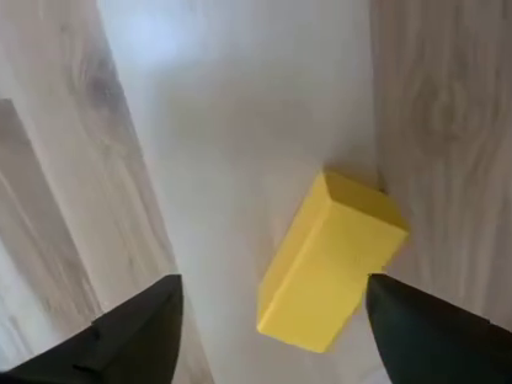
- The yellow block near 329,261 on the left side of the tool?
[A] Yes [B] No
- [B]
- Determine the axial distance between the fingertips and the yellow block near 329,261. [inches] A rough figure will do.
- 1 in
